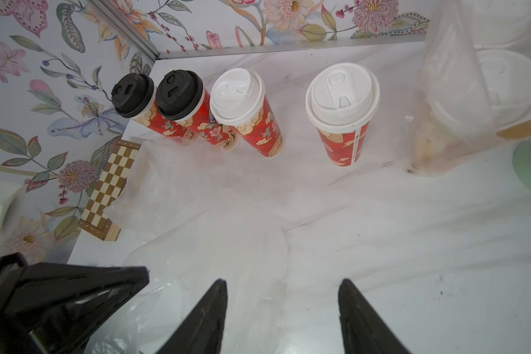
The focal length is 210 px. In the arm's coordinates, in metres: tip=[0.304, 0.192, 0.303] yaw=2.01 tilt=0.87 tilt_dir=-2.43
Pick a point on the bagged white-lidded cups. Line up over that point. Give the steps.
Bagged white-lidded cups: at (503, 85)
Where the gripper would land: (332, 269)
Error right in the picture: about 0.184 m
Error up in the picture: about 0.159 m
Picture right, in the arm's axes = (cos(yaw), sin(yaw)) = (cos(2.01), sin(2.01)) = (-0.425, 0.905)
Picture up, in the arm's axes = (-sin(yaw), cos(yaw)) = (-0.905, -0.425)
Move = error right * picture right + error up * picture up = 0.184 * (-0.425, 0.905) + 0.159 * (-0.905, -0.425) = (-0.222, 0.099) m
New position = tip + move = (0.304, 0.192) + (-0.222, 0.099) = (0.082, 0.291) m
Length of the move = sqrt((-0.222)^2 + 0.099^2) = 0.243 m
Lined up before moving (within 0.02 m)? 0.243 >= 0.02, so no
